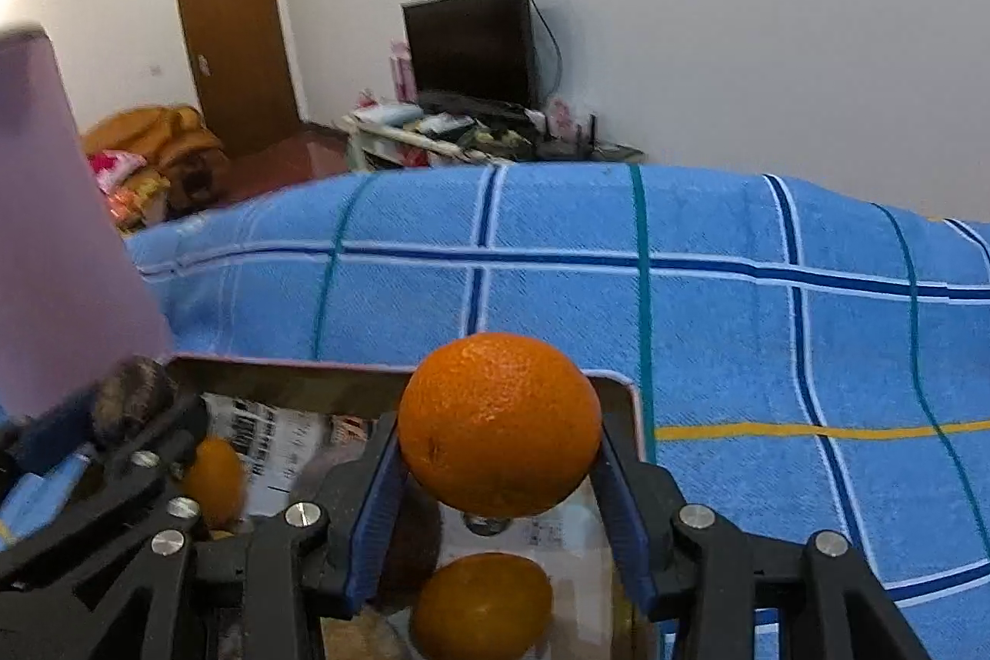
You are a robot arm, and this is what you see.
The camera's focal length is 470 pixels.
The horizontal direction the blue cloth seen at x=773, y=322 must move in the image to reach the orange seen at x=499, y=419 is left.
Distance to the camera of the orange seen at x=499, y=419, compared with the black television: closer.
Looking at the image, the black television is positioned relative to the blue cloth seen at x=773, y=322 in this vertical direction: up.
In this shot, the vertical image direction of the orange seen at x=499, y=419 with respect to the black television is down.
